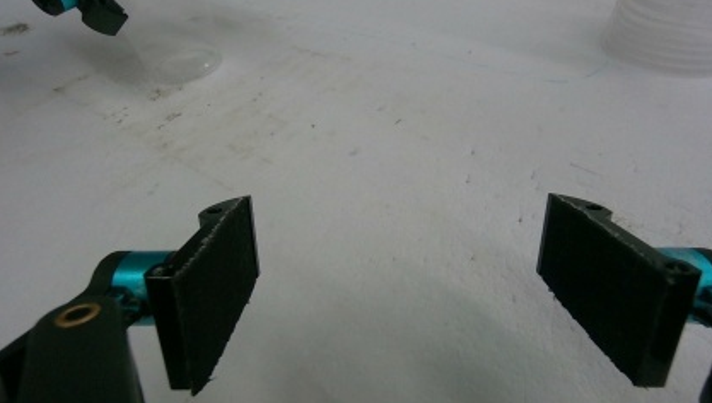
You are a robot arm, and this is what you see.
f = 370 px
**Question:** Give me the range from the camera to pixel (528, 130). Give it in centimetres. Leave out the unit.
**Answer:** 18.0

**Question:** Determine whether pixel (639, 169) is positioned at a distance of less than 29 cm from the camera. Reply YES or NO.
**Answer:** YES

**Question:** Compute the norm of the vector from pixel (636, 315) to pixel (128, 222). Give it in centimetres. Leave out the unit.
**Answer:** 17.3

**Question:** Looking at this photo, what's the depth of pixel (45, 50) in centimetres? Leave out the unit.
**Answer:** 28.6

